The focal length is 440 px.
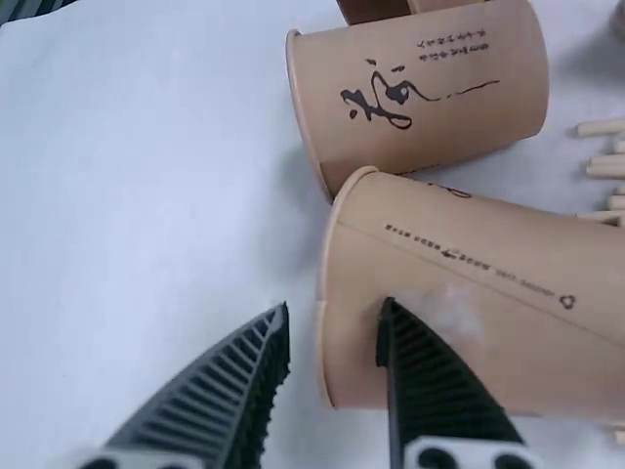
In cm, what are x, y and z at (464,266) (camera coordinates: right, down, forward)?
(3.8, 0.8, 11.0)

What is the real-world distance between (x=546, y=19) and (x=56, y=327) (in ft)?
0.98

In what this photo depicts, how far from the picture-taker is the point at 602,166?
15.8 centimetres

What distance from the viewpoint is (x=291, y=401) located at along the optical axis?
0.18m

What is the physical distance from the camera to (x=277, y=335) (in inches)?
4.74

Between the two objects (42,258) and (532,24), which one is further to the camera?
(42,258)

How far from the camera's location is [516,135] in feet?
0.53

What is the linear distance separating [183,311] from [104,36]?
0.888 feet

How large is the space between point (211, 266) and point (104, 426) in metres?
0.09

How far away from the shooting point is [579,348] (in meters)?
0.11

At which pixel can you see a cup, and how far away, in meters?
[488,283], 0.108 meters

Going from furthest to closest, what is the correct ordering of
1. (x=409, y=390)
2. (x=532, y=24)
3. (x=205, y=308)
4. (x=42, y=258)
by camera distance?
(x=42, y=258) → (x=205, y=308) → (x=532, y=24) → (x=409, y=390)

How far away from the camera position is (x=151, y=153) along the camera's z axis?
0.28 meters

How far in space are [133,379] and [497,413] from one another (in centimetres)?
18.7

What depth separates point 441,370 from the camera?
0.304 feet

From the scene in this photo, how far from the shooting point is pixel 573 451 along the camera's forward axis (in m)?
0.13

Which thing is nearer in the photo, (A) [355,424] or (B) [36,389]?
(A) [355,424]

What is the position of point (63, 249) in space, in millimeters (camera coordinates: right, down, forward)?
(-156, 9, 280)
